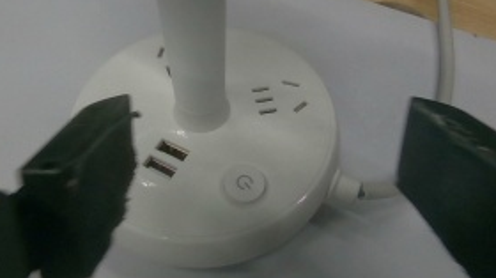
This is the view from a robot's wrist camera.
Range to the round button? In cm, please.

14.4

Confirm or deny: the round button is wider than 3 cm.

no

